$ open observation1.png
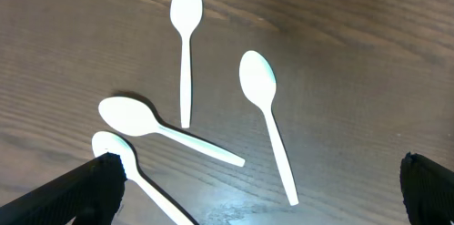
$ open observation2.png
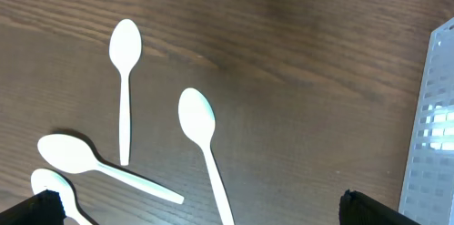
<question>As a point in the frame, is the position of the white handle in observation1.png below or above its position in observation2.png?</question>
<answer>above</answer>
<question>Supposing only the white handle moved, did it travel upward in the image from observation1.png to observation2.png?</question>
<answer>no</answer>
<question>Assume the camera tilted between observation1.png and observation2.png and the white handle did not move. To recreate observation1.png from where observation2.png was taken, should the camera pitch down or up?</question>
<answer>down</answer>
